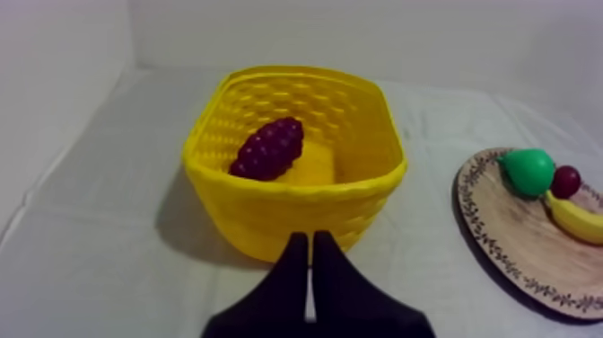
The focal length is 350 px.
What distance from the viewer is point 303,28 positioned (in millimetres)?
642

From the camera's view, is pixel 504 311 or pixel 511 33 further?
pixel 511 33

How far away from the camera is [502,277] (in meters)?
0.33

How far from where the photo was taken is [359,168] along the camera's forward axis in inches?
16.63

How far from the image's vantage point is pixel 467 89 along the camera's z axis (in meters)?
0.71

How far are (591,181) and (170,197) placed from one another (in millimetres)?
717

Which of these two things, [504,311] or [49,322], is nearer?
[49,322]

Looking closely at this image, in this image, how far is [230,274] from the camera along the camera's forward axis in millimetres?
319

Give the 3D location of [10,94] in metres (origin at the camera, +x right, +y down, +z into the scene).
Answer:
(-0.361, -0.095, 0.310)

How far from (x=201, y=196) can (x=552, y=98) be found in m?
0.87

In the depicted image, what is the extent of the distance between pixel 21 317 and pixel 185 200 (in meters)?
0.24

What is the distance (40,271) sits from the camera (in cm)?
28.4

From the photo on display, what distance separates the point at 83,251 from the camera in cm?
31.5

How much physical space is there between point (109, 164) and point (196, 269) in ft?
0.73

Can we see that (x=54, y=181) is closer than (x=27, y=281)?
No

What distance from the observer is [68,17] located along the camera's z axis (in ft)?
1.33

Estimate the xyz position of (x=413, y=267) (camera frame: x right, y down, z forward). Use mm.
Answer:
(118, 101, 344)

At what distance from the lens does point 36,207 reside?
0.35m

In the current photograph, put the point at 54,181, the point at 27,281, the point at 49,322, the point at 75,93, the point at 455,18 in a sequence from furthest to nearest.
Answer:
the point at 455,18, the point at 75,93, the point at 54,181, the point at 27,281, the point at 49,322

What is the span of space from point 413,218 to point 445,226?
4.2 cm

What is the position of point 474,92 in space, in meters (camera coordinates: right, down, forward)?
(0.396, -0.182, 0.712)

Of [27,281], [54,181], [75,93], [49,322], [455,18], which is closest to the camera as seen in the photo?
[49,322]

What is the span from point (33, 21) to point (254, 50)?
43.2 centimetres
